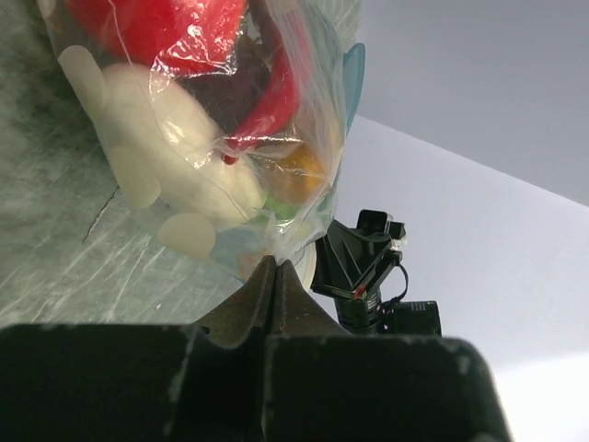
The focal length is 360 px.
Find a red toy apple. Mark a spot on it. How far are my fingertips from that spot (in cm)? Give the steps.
Where the fingertips would meet: pixel (278, 266), depth ~ 14.9 cm
Red toy apple: pixel (185, 36), depth ~ 13.8 cm
Forward = object depth - fingertip depth = 13.8 - 14.9 = -1.1 cm
Right of the fingertips ~ -3.6 cm
Down from the fingertips ~ -9.0 cm
Total distance = sqrt(forward**2 + right**2 + down**2) = sqrt((-1.1)**2 + (-3.6)**2 + (-9.0)**2) = 9.8 cm
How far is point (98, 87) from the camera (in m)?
0.136
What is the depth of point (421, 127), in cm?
91.9
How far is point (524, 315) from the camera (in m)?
0.832
